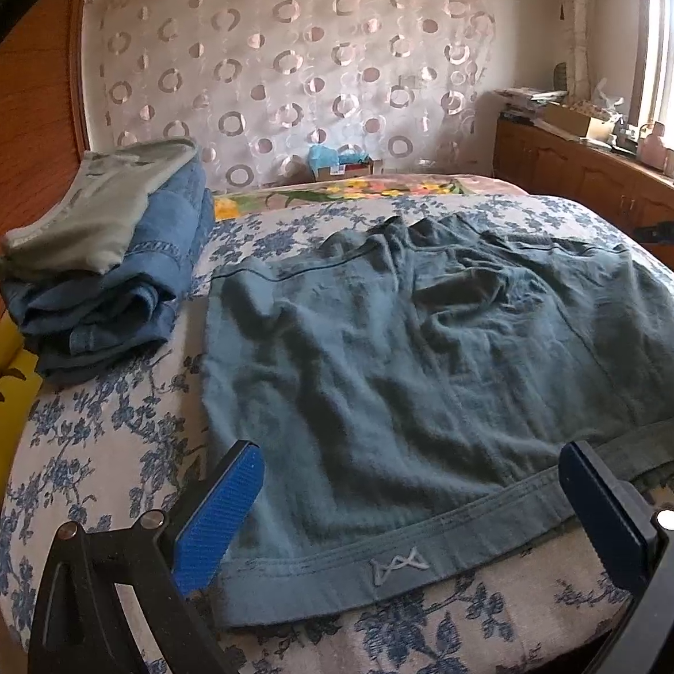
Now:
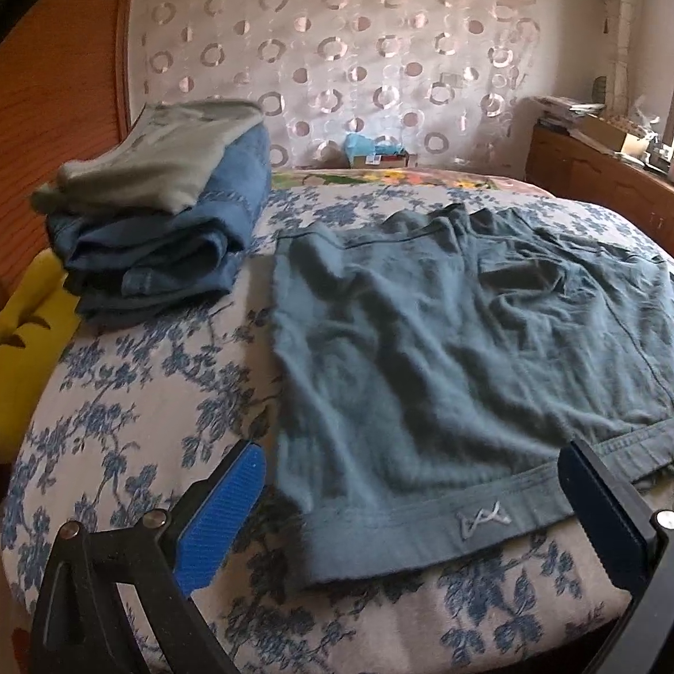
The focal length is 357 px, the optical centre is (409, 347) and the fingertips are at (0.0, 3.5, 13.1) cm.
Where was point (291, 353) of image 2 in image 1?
[218, 402]
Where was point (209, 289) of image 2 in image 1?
[145, 341]
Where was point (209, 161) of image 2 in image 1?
[132, 216]
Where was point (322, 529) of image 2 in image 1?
[236, 578]
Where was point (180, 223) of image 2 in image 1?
[109, 283]
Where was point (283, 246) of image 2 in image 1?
[216, 287]
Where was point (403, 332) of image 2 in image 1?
[323, 370]
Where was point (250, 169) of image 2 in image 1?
[179, 213]
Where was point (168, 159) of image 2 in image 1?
[93, 219]
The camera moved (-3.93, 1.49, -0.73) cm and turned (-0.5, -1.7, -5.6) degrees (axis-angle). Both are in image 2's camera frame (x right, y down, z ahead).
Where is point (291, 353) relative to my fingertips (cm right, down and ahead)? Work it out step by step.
In image 1: (218, 402)
Lens distortion: too large to triangulate
Depth by eye ≈ 18.4 cm
Right of the camera ≈ -6.3 cm
Down from the camera ≈ 0.4 cm
From the fingertips = (right, down, depth) - fingertips = (-6.3, 0.4, 18.4) - (0.0, 3.5, 13.1) = (-6.3, -3.1, 5.3) cm
Between the fingers? no
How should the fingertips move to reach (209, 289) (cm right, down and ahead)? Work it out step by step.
In image 1: (145, 341)
Lens distortion: too large to triangulate
Depth by eye ≈ 21.1 cm
Right of the camera ≈ -13.5 cm
Down from the camera ≈ -3.9 cm
From the fingertips = (right, down, depth) - fingertips = (-13.5, -3.9, 21.1) - (0.0, 3.5, 13.1) = (-13.5, -7.4, 8.0) cm
Between the fingers? no
